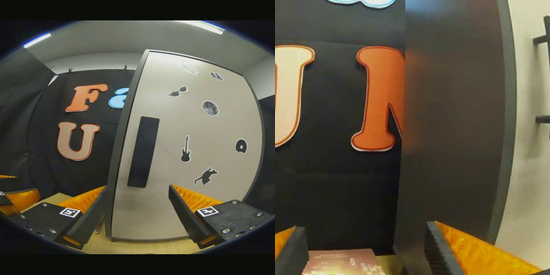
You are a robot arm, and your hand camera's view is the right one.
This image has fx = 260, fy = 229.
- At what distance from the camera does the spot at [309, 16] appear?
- 56.8 cm.
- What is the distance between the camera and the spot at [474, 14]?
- 28.5 cm from the camera.
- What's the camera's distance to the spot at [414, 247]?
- It's roughly 46.9 cm from the lens.
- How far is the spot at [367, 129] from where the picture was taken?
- 64.5 cm, roughly.
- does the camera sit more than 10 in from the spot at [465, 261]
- Nope
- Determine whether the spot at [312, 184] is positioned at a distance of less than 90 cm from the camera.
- Yep
